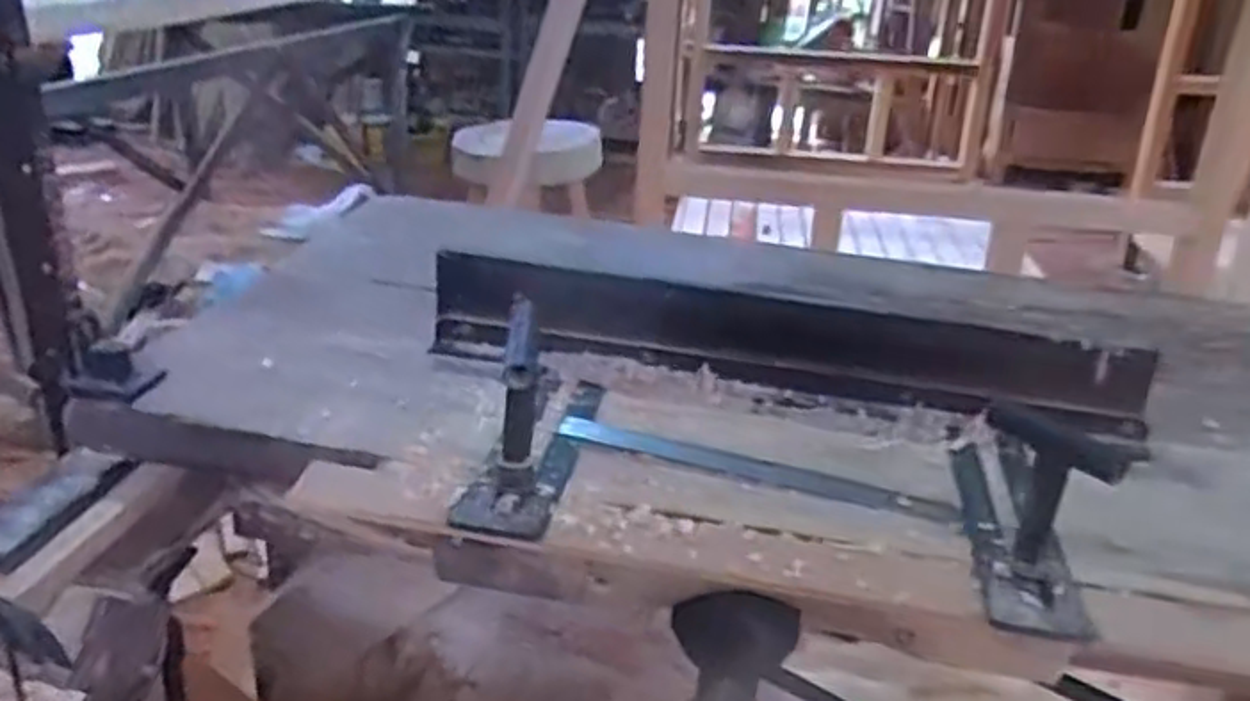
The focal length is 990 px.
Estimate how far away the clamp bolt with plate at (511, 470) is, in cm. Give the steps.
Endpoints: (529, 299), (459, 529)
Physical size ~ 17.3 cm
Size in pixels = sqrt((529 - 459)**2 + (529 - 299)**2) = 240 px
Distance = focal length * physical size / size in pixels = 990 * 17.3 / 240 = 71.4 cm
